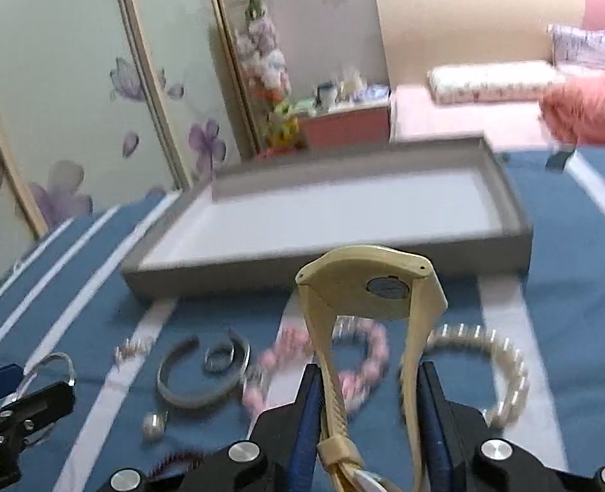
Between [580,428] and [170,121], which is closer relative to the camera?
[580,428]

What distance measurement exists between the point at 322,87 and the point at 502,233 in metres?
2.053

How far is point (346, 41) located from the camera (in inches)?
80.67

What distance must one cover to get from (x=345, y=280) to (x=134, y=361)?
0.217 m

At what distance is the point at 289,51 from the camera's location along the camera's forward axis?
84.49 inches

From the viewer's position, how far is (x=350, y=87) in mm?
2045

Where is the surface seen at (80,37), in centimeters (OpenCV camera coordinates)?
(-82.3, -74.2, 112.6)

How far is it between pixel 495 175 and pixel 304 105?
1903 mm

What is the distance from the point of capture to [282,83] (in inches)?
82.33

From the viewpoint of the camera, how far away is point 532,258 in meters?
0.250

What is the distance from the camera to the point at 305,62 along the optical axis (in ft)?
7.096

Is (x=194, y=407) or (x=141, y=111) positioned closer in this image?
(x=194, y=407)

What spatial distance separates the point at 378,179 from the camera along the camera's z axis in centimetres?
41.7

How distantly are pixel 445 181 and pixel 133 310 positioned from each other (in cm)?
32.1

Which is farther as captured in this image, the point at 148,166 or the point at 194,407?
the point at 148,166

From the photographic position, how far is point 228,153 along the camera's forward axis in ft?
7.067

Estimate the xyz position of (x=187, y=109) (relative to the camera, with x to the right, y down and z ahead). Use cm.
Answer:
(-56.2, -64.6, 177.6)

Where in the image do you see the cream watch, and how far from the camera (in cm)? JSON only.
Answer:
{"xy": [372, 334], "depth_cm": 22.4}
